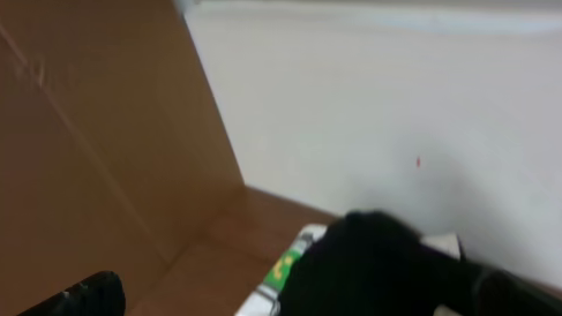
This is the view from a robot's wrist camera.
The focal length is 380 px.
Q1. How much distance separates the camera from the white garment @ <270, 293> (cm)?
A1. ~47 centimeters

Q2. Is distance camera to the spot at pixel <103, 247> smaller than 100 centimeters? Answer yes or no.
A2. Yes

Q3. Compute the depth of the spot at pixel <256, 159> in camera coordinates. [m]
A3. ~0.70 meters

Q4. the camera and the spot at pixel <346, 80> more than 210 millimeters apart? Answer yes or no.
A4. Yes

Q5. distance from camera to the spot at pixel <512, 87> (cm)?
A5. ~37 centimeters

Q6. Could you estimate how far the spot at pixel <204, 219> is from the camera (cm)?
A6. ~69 centimeters

